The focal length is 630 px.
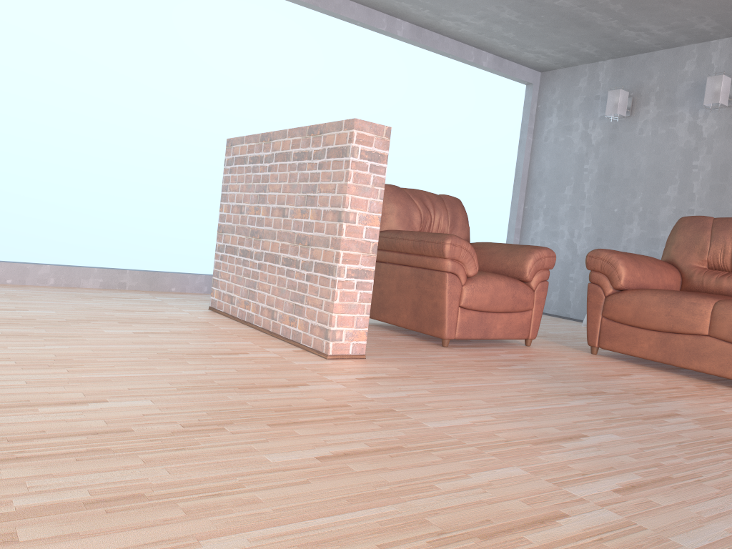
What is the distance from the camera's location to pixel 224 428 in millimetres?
1690

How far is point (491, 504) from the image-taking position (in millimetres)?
1387

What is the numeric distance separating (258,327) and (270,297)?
199 millimetres

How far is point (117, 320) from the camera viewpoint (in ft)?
10.4

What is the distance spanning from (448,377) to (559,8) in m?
3.47

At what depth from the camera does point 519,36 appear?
18.3 ft

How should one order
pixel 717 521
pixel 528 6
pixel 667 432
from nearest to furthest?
pixel 717 521
pixel 667 432
pixel 528 6

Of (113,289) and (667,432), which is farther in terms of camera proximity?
(113,289)

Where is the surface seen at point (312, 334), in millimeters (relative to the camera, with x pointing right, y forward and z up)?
(-244, 2909, -277)

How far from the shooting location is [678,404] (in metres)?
2.69

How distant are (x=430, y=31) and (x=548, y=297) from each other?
2.78m

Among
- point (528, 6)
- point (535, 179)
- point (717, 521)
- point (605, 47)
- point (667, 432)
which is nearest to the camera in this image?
point (717, 521)

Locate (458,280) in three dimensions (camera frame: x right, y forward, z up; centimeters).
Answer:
(51, 348, -3)

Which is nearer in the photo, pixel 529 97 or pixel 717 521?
pixel 717 521

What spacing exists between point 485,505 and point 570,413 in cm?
105

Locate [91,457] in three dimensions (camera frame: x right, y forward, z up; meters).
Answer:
(-0.60, 1.39, -0.40)

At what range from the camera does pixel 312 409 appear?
197cm

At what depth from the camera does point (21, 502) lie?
3.75ft

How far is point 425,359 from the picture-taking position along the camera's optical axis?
308cm

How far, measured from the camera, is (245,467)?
4.70 feet

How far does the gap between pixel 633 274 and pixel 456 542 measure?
3034mm

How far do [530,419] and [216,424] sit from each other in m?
1.06

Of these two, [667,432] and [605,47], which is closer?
[667,432]
